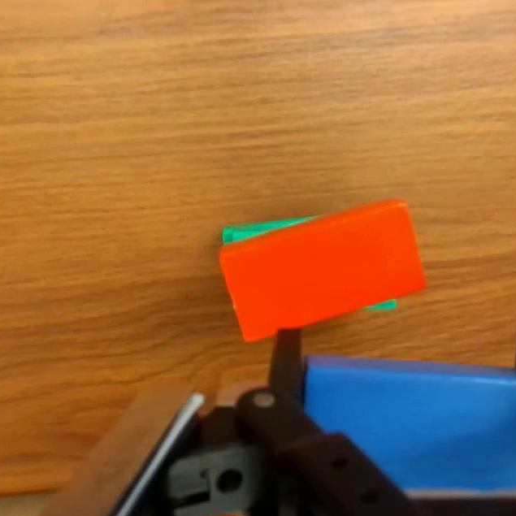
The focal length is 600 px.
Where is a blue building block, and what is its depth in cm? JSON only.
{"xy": [435, 427], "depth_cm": 14.1}
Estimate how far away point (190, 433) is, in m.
0.114
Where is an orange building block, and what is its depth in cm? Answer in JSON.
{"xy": [324, 269], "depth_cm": 18.3}
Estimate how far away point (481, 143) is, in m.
0.268
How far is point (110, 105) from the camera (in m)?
0.254
